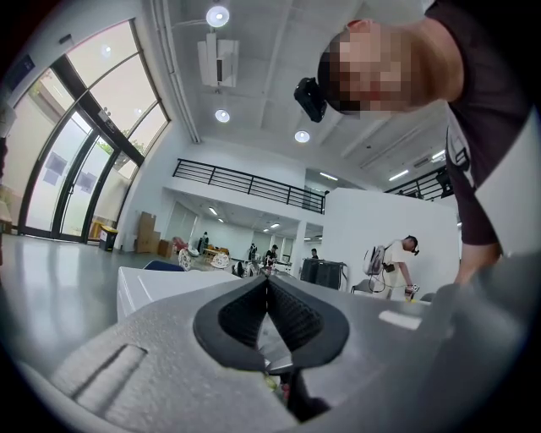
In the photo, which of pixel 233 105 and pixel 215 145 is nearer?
pixel 233 105

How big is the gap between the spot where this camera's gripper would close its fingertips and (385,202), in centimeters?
388.8

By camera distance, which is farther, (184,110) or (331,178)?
(331,178)

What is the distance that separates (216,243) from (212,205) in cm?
198.9

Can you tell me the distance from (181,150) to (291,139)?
440.2 cm

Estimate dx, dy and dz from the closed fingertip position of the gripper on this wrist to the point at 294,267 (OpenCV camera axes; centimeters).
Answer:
(89.3, 180.9, 416.7)

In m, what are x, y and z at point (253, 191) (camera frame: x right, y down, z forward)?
(-0.556, -0.823, 4.387)

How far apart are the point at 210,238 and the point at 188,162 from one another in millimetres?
3442

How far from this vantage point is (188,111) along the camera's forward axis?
3.08 m

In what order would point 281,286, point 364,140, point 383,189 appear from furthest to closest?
point 383,189 → point 364,140 → point 281,286

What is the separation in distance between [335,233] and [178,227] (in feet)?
20.12

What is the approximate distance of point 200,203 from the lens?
4821 mm

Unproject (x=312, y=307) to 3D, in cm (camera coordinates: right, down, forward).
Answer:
(2.4, 5.0, 5.9)

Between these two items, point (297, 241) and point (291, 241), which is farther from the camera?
point (291, 241)

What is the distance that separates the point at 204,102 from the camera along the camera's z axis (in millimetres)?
3508

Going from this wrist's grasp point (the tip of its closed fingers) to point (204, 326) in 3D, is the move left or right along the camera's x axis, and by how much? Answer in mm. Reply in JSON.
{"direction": "left", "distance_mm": 37}

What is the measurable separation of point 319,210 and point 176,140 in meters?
5.95

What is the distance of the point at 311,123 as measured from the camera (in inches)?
159.60

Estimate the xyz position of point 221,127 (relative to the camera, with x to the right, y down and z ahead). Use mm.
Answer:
(-2027, -3716, 4590)

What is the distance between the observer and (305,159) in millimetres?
4832

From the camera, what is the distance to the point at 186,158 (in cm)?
416.0

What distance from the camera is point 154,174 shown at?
3.02 meters

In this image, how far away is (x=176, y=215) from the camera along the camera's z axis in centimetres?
457.1

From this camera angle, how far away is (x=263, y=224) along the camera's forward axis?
18.319ft

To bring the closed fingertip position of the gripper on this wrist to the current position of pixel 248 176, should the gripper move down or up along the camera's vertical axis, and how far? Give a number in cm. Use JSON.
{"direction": "up", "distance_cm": 145.3}

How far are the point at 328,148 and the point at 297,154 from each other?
1.52 meters

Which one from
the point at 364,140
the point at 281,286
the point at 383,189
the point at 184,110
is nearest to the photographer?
the point at 281,286
